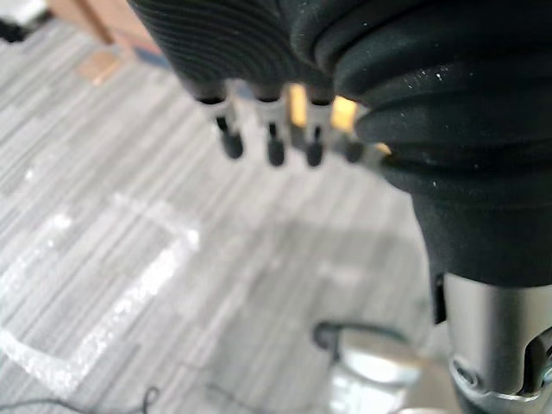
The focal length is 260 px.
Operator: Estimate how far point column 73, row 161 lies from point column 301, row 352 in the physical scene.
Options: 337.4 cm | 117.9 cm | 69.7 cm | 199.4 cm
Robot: 69.7 cm
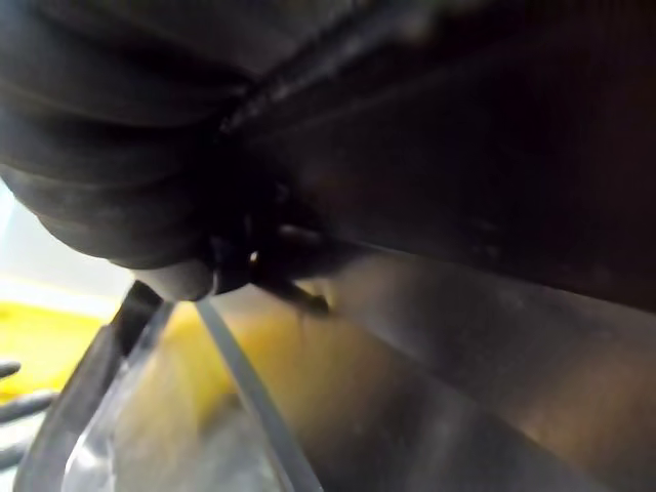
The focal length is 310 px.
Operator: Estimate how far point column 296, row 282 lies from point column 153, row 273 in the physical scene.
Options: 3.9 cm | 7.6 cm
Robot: 3.9 cm
